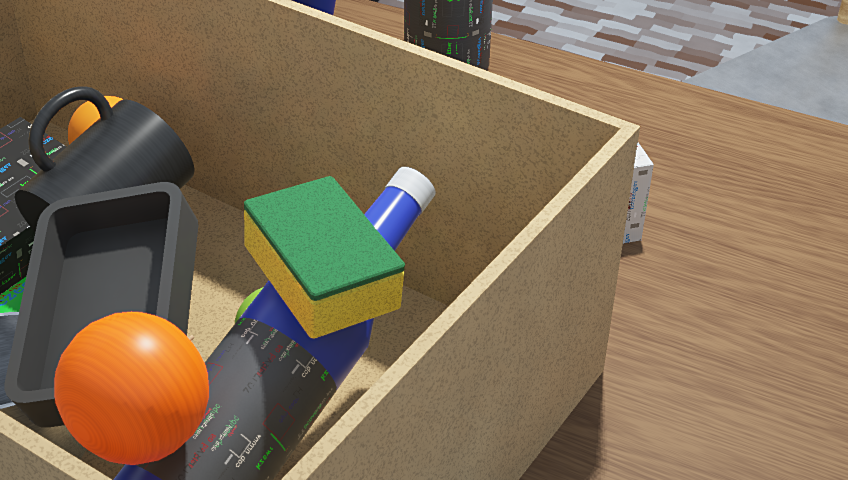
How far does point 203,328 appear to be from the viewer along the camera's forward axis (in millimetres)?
946

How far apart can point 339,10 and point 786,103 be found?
794 millimetres

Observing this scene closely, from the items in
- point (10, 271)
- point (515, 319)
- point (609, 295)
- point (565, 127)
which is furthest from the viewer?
point (10, 271)

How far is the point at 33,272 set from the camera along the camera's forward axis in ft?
2.593

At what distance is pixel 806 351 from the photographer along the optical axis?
3.082 feet

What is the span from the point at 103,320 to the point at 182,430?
7.3cm

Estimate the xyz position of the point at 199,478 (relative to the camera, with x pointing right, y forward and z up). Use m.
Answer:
(-0.127, 0.700, -0.135)

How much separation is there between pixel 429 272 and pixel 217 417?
28.5 cm

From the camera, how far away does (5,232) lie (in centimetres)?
94.4

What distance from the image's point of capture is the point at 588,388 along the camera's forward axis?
0.904 m

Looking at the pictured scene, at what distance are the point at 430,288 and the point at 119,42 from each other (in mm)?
332

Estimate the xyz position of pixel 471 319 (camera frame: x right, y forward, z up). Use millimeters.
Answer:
(25, 660, -42)

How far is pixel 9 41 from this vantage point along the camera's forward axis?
43.26 inches

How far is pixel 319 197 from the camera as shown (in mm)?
762

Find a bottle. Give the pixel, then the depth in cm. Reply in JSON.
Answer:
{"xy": [278, 371], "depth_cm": 73.1}

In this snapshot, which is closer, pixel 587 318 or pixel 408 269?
pixel 587 318

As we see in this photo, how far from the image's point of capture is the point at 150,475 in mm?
700

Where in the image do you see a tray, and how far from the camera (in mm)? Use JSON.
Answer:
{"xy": [98, 279], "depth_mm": 812}

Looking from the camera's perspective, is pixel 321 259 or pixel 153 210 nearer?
pixel 321 259
